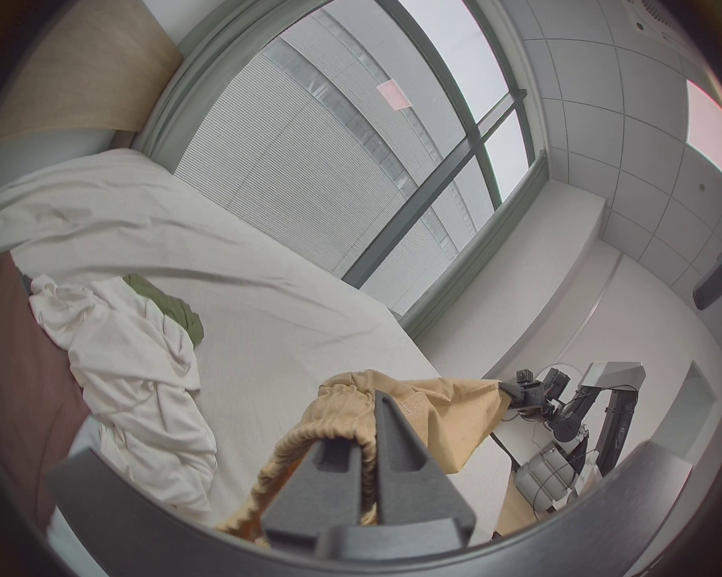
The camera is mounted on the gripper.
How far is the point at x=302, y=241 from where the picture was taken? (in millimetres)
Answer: Approx. 1263 millimetres
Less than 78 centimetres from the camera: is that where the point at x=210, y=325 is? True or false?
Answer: True
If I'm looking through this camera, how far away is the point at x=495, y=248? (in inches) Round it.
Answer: Approx. 75 inches
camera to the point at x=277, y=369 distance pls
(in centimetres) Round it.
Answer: Approx. 38 centimetres
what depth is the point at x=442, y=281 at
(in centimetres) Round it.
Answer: Approx. 181 centimetres
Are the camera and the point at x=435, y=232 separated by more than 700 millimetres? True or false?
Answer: True
